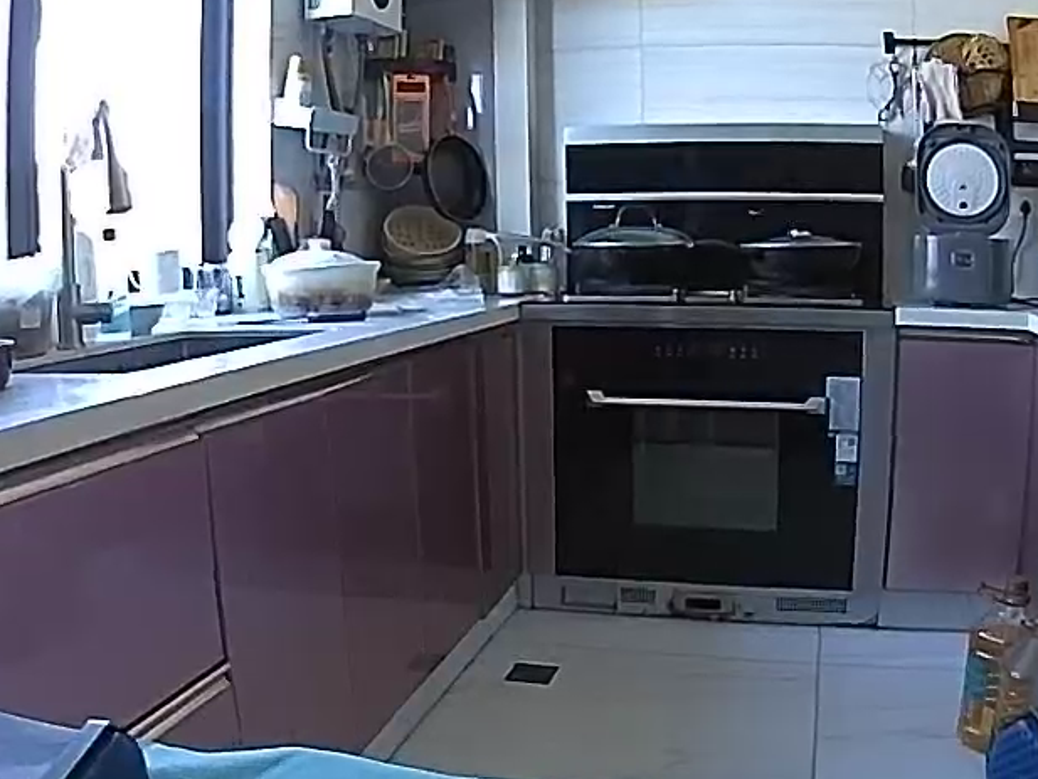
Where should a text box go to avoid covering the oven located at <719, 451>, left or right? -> left
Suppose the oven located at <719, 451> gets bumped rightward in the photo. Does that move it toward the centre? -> no
